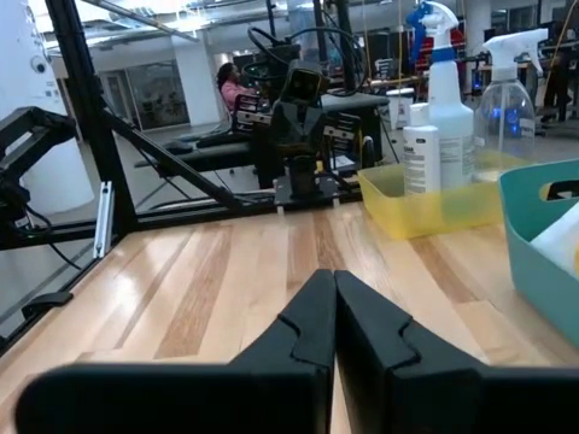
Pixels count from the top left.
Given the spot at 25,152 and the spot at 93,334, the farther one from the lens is the spot at 25,152.
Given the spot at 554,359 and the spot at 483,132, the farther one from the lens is the spot at 483,132.
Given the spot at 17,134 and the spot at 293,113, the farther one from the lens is the spot at 17,134.
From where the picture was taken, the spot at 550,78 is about 473.1 cm away.
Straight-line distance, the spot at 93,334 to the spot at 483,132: 60.3 cm.
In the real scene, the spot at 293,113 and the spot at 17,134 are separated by 64.7 cm, point to point.
